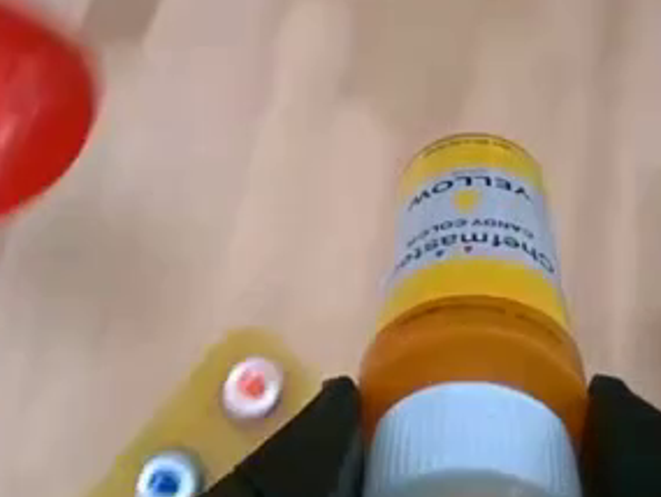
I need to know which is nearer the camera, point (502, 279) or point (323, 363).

point (502, 279)

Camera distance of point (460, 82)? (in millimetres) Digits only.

576

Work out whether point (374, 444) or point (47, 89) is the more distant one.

point (47, 89)

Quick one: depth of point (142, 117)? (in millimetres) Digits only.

541

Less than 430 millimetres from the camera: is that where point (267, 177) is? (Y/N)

N

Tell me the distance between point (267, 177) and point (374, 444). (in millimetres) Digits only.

453

